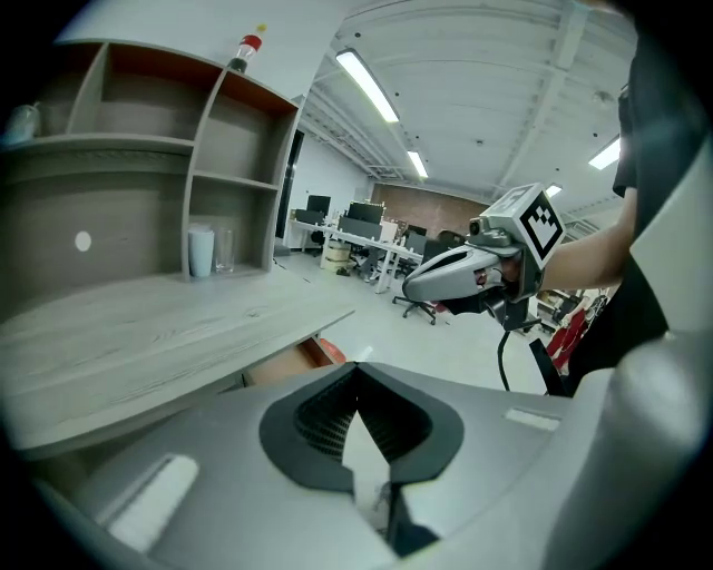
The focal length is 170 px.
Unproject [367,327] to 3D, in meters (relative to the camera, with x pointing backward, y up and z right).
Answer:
(-1.662, -0.475, 0.112)

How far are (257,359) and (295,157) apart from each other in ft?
13.591

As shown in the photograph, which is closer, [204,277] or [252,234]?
[204,277]

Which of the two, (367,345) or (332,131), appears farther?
(332,131)

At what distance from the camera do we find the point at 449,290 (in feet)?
0.529

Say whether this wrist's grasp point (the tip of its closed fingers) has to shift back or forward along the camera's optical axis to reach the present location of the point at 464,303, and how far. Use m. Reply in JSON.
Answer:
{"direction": "forward", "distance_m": 0.089}

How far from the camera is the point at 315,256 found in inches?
152.12

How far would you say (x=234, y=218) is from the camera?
0.479 m

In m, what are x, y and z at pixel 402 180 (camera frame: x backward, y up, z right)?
(-4.887, 3.266, 1.516)

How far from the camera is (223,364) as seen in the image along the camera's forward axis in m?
0.188

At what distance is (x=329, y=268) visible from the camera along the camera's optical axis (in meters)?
3.182

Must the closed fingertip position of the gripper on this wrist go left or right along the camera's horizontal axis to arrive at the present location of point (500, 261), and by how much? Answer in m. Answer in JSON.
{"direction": "right", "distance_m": 0.141}

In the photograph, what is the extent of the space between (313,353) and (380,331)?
1.343 meters

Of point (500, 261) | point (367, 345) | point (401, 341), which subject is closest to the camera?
point (500, 261)

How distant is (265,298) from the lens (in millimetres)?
383

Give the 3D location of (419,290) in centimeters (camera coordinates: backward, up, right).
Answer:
(-17.6, -1.0, 6.9)

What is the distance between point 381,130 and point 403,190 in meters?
2.498

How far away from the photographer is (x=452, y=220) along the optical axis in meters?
4.379

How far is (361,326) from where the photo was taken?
1.662 metres

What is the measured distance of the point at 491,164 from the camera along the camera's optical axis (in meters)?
2.365

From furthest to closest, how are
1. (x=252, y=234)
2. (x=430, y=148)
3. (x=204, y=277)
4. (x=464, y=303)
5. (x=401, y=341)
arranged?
1. (x=430, y=148)
2. (x=401, y=341)
3. (x=252, y=234)
4. (x=204, y=277)
5. (x=464, y=303)

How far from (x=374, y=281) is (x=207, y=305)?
113.75 inches

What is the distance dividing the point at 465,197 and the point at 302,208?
4.505 meters

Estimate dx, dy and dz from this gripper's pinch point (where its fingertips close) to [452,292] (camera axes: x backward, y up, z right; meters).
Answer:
(-0.051, 0.042, 0.093)

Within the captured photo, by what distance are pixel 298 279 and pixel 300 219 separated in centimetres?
320.0

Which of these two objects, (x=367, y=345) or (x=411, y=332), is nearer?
(x=367, y=345)

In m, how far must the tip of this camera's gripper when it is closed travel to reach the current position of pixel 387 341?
1.531
